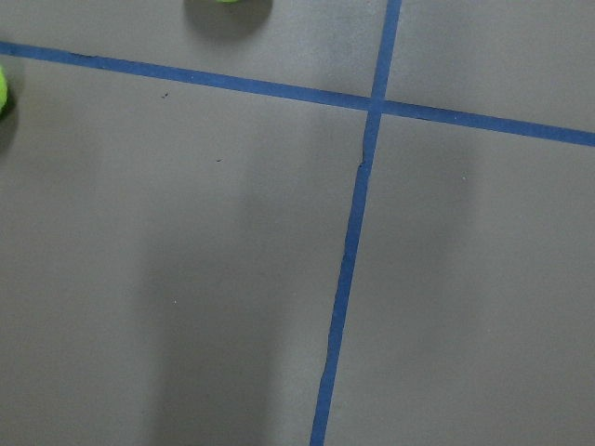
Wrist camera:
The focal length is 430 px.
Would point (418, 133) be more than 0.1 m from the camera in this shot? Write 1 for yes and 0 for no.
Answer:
1
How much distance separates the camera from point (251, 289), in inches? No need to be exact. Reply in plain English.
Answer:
The distance between the lens and point (251, 289) is 13 in.
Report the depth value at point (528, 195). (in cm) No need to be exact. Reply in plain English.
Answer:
From where the picture was taken, point (528, 195) is about 31 cm away.
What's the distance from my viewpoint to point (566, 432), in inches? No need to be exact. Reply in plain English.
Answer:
Point (566, 432) has a depth from the camera of 12 in.
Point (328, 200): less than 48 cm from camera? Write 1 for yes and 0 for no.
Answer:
1
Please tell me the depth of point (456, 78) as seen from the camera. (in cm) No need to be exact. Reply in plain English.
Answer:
Point (456, 78) lies at roughly 32 cm from the camera.
